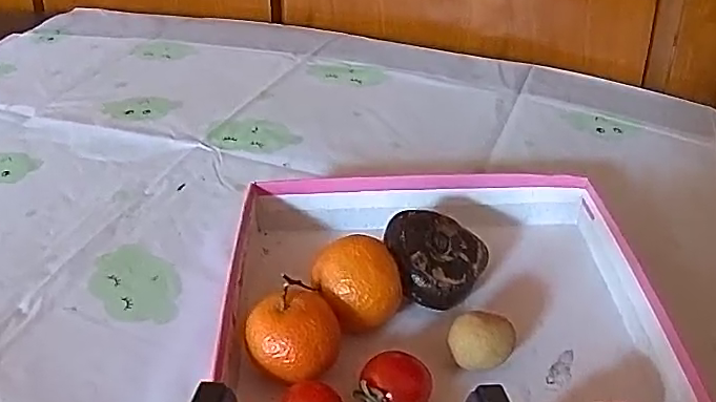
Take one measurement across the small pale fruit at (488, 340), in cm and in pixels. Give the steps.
Physical span ≈ 2.9 cm
Edge pixels: (448, 340), (516, 340)
Apparent span = 516 - 448 = 68 px
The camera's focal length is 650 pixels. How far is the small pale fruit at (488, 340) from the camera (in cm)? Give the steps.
Depth = focal length × physical span / apparent span = 650 × 2.9 / 68 = 27.7 cm
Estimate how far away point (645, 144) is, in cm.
44.3
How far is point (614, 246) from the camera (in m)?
0.304
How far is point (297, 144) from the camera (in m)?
0.432
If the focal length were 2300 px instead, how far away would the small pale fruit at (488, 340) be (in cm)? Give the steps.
Depth = focal length × physical span / apparent span = 2300 × 2.9 / 68 = 98.1 cm
